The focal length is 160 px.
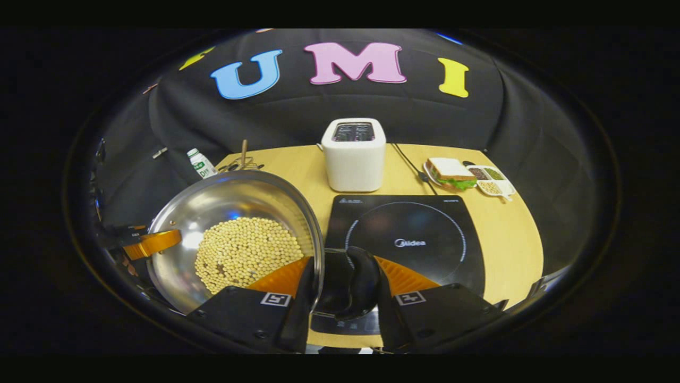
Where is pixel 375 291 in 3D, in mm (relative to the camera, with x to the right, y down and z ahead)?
(24, 68, 93)

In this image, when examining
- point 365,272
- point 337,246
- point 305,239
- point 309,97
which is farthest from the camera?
point 309,97

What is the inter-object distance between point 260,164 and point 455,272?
683 mm

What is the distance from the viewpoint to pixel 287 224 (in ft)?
0.65

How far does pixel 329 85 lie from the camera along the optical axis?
0.43 metres

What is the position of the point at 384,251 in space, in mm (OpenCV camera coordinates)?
(65, 79, 222)

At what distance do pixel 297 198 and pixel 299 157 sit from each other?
437mm

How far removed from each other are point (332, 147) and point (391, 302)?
0.903 ft

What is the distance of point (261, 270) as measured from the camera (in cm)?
16.0

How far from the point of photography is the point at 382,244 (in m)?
0.23

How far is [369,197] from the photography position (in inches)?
12.10

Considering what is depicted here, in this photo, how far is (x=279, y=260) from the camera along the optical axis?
0.559 ft

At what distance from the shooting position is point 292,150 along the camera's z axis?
59.0cm

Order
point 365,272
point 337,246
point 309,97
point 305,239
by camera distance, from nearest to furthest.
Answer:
point 365,272
point 305,239
point 337,246
point 309,97

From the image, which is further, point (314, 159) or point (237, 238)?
point (314, 159)

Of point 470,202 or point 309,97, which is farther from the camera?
point 309,97

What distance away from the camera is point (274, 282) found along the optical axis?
9.0 centimetres

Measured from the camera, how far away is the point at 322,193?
0.40 meters

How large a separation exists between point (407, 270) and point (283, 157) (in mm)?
594

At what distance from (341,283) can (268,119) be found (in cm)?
74.9

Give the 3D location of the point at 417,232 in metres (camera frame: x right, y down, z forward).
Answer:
(0.125, 0.051, 0.236)

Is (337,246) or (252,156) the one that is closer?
(337,246)

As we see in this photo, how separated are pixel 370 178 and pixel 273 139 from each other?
0.59 m
